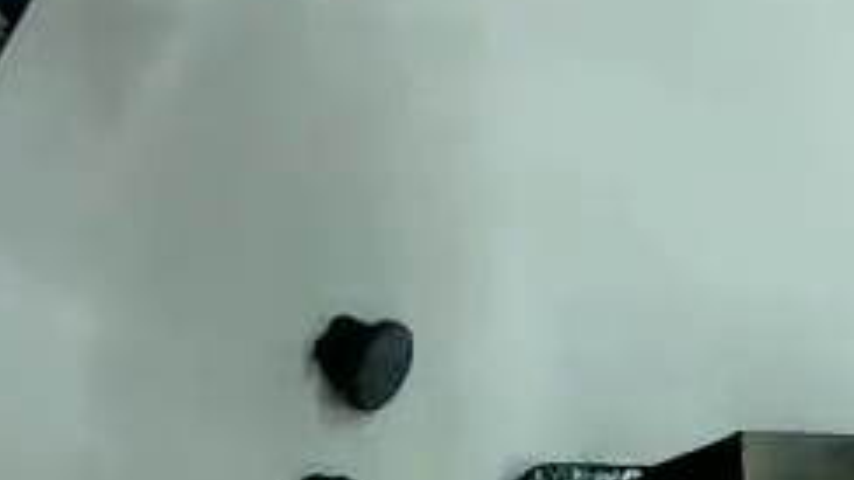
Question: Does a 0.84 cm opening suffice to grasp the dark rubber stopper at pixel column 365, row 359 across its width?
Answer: No

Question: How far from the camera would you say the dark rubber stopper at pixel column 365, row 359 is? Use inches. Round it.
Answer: ~6 in

